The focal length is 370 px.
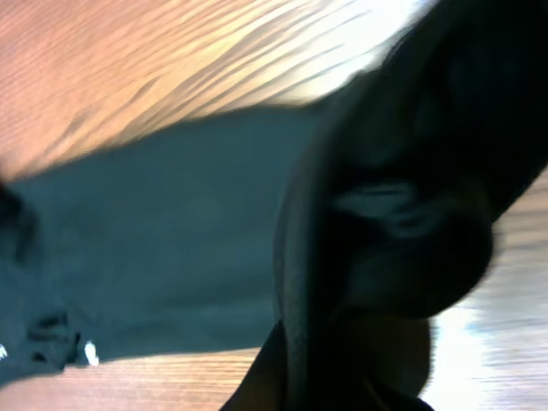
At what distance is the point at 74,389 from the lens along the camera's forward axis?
0.405 meters

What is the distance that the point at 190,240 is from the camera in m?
0.260

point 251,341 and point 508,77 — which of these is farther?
point 251,341

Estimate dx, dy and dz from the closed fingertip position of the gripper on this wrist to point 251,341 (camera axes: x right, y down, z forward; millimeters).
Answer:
(-23, 64, 174)

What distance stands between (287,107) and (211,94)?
51 mm

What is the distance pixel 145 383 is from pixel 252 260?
0.644 feet

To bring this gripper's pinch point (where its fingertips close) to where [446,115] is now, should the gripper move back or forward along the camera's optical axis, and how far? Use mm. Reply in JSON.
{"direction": "forward", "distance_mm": 76}

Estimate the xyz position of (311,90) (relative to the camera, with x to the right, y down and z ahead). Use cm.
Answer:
(2.1, -6.3, 20.3)

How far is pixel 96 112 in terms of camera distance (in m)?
0.276

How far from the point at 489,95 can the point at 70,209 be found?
298 millimetres

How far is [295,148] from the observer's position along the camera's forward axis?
0.211 meters

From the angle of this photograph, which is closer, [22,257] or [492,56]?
[492,56]

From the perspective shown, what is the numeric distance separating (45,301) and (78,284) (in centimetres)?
3.6

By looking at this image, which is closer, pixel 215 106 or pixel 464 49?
pixel 464 49

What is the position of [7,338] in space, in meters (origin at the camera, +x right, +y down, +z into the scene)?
(-0.229, 0.115, 0.338)

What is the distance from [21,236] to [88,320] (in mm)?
86

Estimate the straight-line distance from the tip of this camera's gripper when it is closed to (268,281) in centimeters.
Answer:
14.7

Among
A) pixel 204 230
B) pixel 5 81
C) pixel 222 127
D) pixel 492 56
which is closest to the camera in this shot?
pixel 492 56

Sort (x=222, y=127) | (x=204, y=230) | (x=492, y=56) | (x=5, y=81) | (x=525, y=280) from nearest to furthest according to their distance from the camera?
(x=492, y=56)
(x=525, y=280)
(x=222, y=127)
(x=204, y=230)
(x=5, y=81)

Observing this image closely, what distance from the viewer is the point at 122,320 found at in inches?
11.85

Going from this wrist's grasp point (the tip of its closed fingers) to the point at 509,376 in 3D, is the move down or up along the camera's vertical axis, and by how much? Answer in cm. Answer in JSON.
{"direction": "down", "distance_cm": 6.4}

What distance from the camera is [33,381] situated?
17.12 inches

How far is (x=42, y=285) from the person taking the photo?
0.309 m

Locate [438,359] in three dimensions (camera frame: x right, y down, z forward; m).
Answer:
(0.100, 0.093, 0.217)

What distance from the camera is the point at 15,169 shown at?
0.334m

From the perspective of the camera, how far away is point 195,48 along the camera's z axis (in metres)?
0.226

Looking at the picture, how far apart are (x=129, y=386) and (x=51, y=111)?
10.00 inches
